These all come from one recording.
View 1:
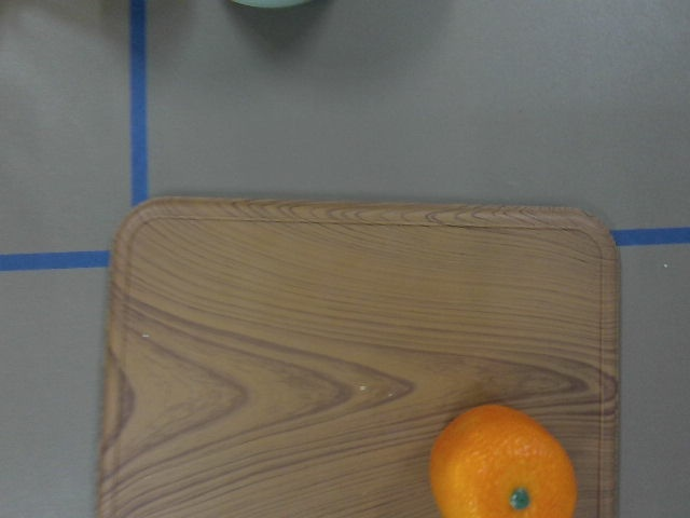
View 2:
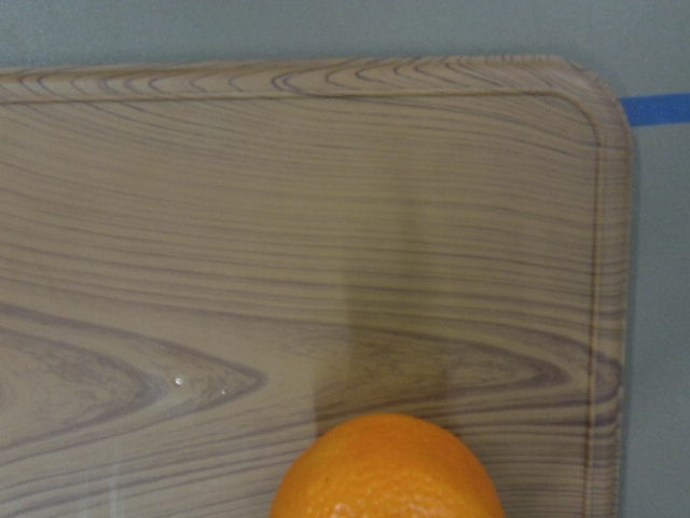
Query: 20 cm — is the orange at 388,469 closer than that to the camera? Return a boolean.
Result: True
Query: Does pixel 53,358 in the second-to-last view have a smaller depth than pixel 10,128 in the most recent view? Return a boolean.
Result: False
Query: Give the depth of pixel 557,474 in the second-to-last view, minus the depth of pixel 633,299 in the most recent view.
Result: 7.1 cm
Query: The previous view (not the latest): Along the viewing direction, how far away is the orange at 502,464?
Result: 24.5 cm
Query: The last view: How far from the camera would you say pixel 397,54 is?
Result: 17.2 cm
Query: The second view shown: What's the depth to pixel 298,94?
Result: 16.6 cm
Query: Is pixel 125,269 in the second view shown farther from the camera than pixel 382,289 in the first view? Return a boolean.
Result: False
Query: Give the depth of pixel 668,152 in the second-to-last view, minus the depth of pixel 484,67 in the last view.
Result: 14.9 cm
